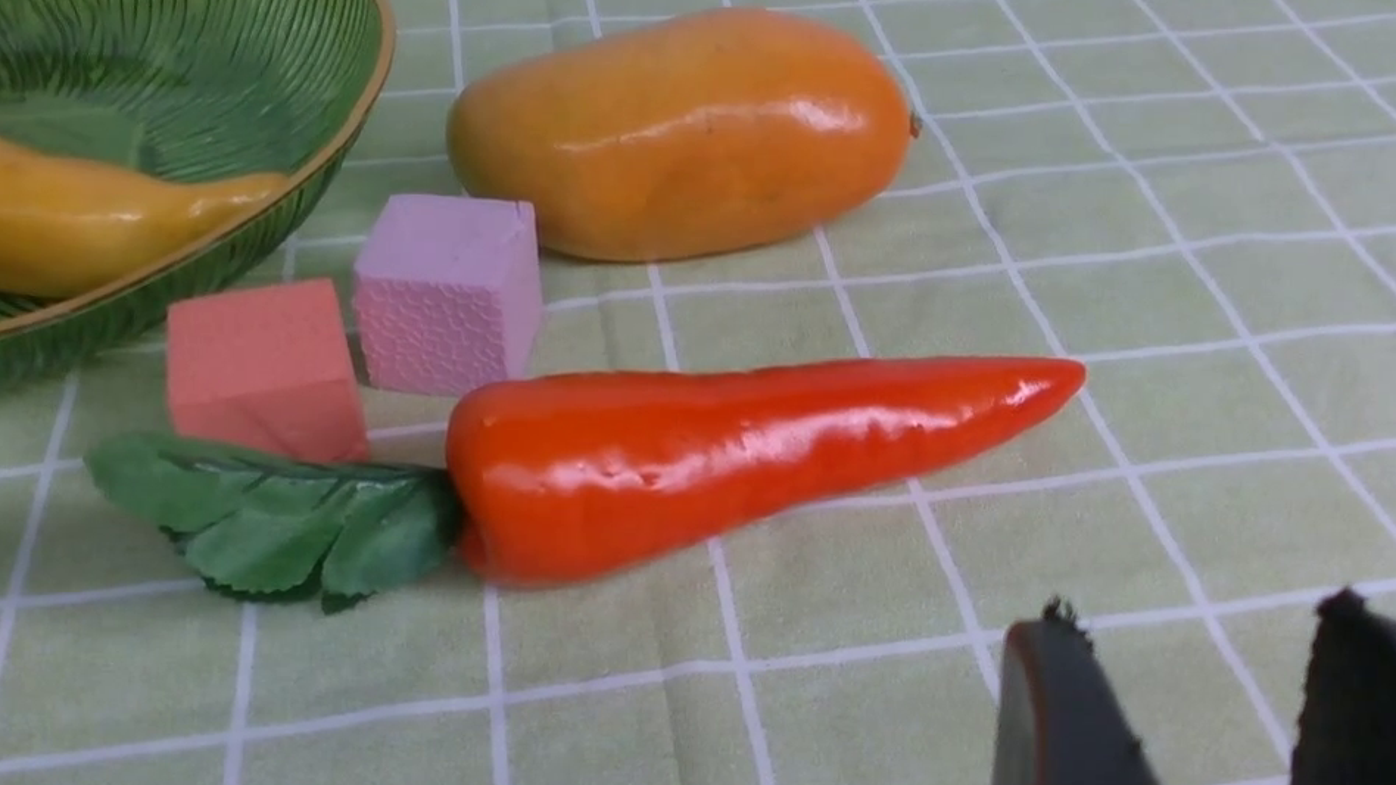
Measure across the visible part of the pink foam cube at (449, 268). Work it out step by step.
Actual size ≈ 4.9 cm
Edge pixels: (444, 395), (453, 197)
Size in pixels = sqrt((453 - 444)^2 + (395 - 197)^2) = 198 px
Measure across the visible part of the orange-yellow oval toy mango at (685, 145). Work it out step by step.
Actual size ≈ 6.3 cm
Edge pixels: (653, 25), (714, 254)
Size in pixels = sqrt((714 - 653)^2 + (254 - 25)^2) = 237 px
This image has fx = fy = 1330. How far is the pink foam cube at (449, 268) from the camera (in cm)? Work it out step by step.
Depth = focal length * actual size / size in pixels = 1330 * 4.9 / 198 = 32.9 cm
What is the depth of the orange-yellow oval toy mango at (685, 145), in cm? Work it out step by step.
Depth = focal length * actual size / size in pixels = 1330 * 6.3 / 237 = 35.4 cm
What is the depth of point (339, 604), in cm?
27.9
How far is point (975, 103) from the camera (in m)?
0.430
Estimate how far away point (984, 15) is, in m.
0.474
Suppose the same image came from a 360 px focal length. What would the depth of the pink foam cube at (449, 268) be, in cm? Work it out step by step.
Depth = focal length * actual size / size in pixels = 360 * 4.9 / 198 = 8.9 cm
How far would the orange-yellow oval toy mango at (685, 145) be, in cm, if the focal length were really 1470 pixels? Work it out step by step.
Depth = focal length * actual size / size in pixels = 1470 * 6.3 / 237 = 39.1 cm
